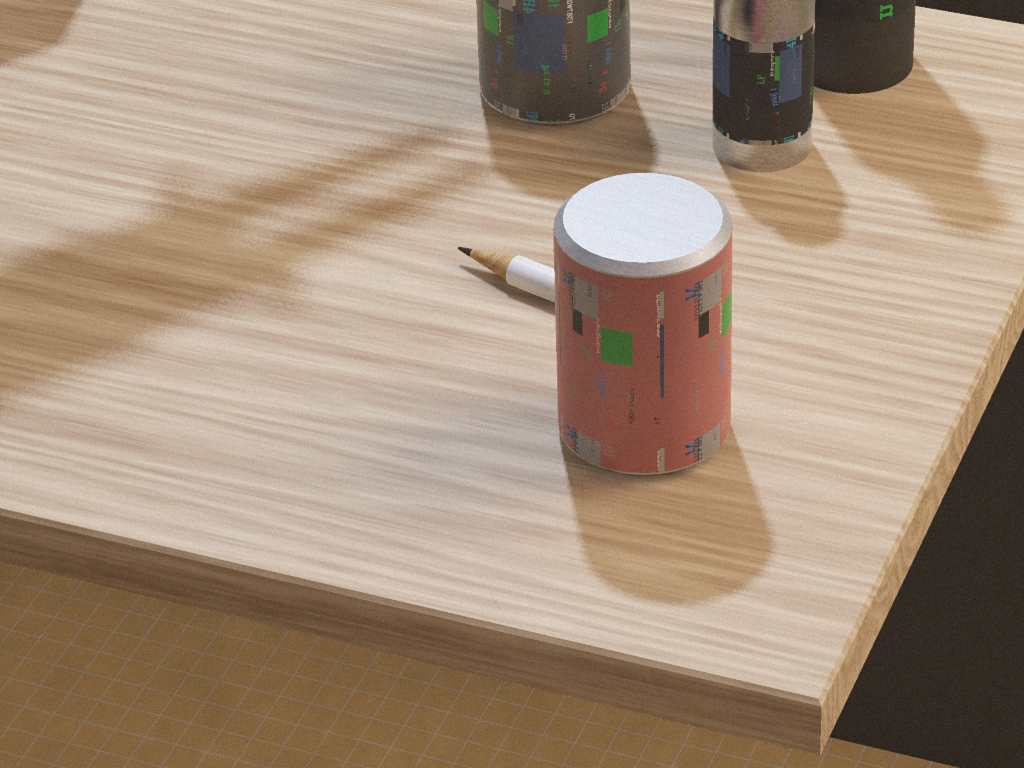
Input: In this picture, how far from the camera is the can at (643, 323)?
Output: approx. 1.52 m
Input: In this picture, how far from the camera is point (662, 241)?
Output: approx. 1.52 m
Input: In this picture, how far from the camera is point (464, 186)?
Output: approx. 1.76 m
Input: In this picture, how far from the camera is point (833, 309)?
Output: approx. 1.67 m
